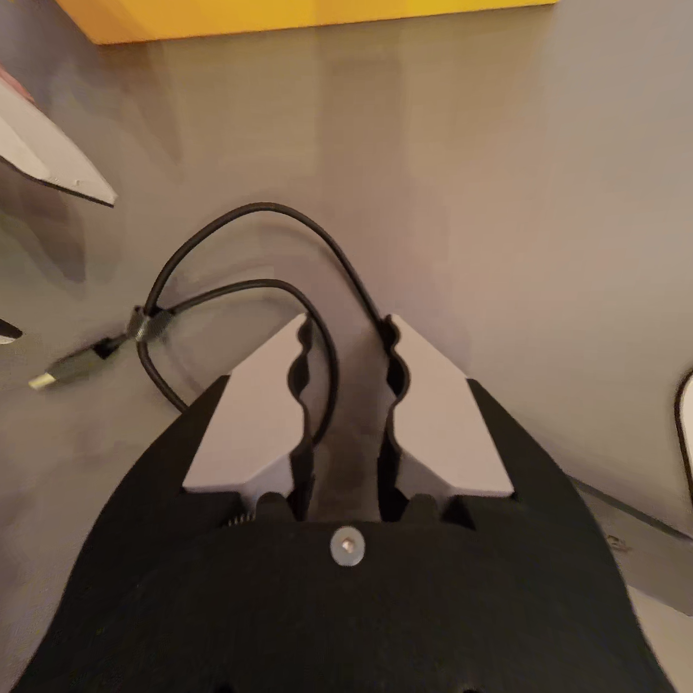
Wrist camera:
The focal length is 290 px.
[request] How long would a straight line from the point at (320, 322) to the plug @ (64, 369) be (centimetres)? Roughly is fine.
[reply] Roughly 13 cm
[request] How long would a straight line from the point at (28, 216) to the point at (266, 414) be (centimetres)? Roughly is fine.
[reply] Roughly 19 cm
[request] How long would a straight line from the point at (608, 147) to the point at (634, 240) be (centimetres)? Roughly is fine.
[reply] Roughly 5 cm
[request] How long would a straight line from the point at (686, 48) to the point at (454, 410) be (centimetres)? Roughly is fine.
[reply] Roughly 26 cm
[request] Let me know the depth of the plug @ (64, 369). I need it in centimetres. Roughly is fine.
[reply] Roughly 15 cm
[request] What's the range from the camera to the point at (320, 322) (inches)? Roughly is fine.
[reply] Roughly 6 in
